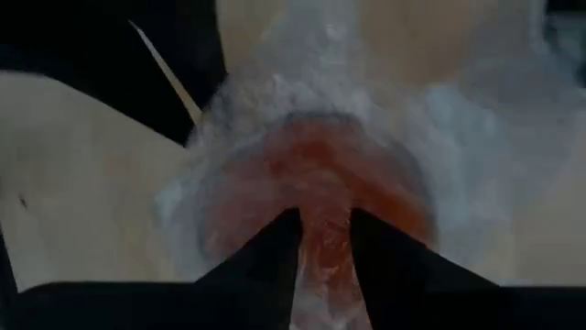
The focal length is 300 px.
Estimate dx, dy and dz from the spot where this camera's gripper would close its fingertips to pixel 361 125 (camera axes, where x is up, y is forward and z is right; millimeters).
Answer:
(47, 97, 36)

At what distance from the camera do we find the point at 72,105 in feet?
0.71

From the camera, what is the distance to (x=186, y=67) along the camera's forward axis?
0.11 meters

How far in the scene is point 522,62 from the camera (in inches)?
7.70

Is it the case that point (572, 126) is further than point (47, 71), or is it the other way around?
point (572, 126)

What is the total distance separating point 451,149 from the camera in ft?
0.67

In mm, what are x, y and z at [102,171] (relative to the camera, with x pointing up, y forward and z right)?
(-4, 221, -144)

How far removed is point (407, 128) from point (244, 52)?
4.95 inches

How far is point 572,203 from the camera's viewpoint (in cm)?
20.3

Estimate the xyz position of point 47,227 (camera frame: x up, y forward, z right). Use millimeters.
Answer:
(-48, 228, -192)

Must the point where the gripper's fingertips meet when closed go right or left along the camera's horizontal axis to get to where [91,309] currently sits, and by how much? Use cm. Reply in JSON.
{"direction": "left", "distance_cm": 3.4}

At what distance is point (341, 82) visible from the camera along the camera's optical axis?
0.20m

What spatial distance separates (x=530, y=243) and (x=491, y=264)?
3.0 cm

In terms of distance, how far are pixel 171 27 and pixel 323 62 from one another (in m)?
0.12

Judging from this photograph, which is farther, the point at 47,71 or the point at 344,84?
the point at 344,84

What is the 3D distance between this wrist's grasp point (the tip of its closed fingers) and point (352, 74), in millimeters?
128

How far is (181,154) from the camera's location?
0.707ft

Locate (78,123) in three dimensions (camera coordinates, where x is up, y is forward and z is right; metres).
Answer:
(0.032, 0.219, -0.161)

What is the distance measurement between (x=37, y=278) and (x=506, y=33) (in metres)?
0.39

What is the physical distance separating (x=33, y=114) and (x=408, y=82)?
27.5 centimetres

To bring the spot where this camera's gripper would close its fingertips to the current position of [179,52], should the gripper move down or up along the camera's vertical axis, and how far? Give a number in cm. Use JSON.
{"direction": "up", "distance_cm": 5.7}

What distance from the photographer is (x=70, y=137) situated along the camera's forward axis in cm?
22.0

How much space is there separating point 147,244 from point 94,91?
5.76 inches

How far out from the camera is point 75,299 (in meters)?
0.03

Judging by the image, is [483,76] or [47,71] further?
[483,76]
